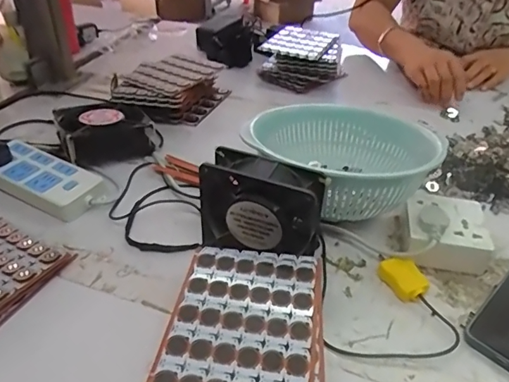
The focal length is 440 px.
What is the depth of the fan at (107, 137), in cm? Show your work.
Edges: (59, 139), (154, 127)
True size: about 14.4 cm
Size in pixels = sqrt((154 - 59)^2 + (139 - 127)^2) = 96 px
Depth = focal length * true size / size in pixels = 440 * 14.4 / 96 = 66.0 cm
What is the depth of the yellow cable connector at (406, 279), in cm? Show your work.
Edges: (386, 258), (420, 294)
True size: about 5.2 cm
Size in pixels = sqrt((420 - 386)^2 + (294 - 258)^2) = 50 px
Depth = focal length * true size / size in pixels = 440 * 5.2 / 50 = 45.8 cm
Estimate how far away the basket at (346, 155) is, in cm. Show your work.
Edges: (241, 129), (442, 163)
True size: about 25.2 cm
Size in pixels = sqrt((442 - 241)^2 + (163 - 129)^2) = 204 px
Depth = focal length * true size / size in pixels = 440 * 25.2 / 204 = 54.4 cm
